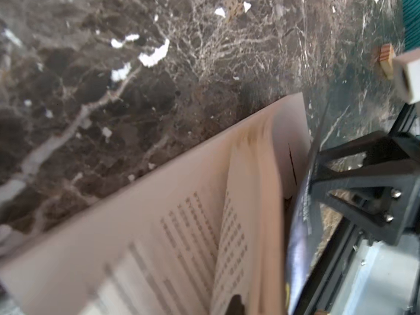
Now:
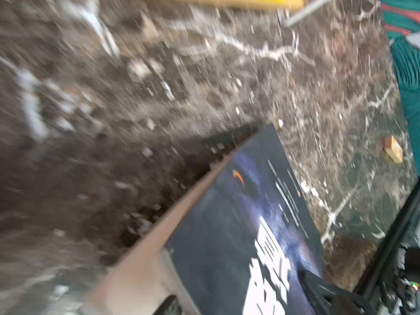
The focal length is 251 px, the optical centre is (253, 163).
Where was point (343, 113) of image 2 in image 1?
[337, 4]
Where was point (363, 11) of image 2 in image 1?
out of view
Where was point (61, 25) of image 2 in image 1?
out of view
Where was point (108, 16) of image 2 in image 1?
out of view
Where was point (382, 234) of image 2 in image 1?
hidden
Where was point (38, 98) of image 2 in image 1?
out of view
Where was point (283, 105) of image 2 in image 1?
out of view
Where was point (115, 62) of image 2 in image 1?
out of view
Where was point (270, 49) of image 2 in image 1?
out of view
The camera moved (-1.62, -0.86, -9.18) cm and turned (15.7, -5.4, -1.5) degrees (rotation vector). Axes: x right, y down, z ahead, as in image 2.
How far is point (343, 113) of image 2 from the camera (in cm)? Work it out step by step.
Same point in image 1: (337, 4)
Lens distortion: small, but non-square pixels can throw off triangulation
Depth ≈ 40.9 cm
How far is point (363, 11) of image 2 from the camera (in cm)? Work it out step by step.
Same point in image 1: out of view, so can't triangulate
Depth ≈ 50.6 cm
